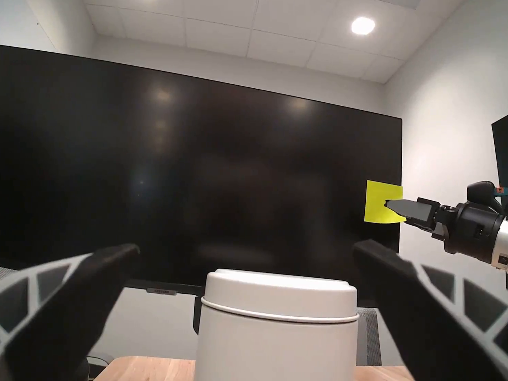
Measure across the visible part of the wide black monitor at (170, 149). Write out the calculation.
Physical size ≈ 35.1 cm
Edges: (151, 286), (182, 75)
Apparent size = √((182 - 151)² + (286 - 75)²) = 213 px
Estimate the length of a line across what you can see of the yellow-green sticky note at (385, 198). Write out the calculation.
Physical size ≈ 7.4 cm
Edges: (384, 223), (387, 183)
Apparent size = √((387 - 384)² + (223 - 183)²) = 40 px
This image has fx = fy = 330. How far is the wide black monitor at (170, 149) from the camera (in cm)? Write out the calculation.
Depth = focal length · physical size / apparent size = 330 · 35.1 / 213 = 54.4 cm
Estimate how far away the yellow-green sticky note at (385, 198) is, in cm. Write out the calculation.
Depth = focal length · physical size / apparent size = 330 · 7.4 / 40 = 61.0 cm
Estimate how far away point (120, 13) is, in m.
2.98
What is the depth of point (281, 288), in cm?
29.3
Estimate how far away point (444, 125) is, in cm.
235.8
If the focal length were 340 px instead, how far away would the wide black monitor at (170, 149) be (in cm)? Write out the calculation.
Depth = focal length · physical size / apparent size = 340 · 35.1 / 213 = 56.0 cm
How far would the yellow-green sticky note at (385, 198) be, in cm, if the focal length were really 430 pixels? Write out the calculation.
Depth = focal length · physical size / apparent size = 430 · 7.4 / 40 = 79.5 cm
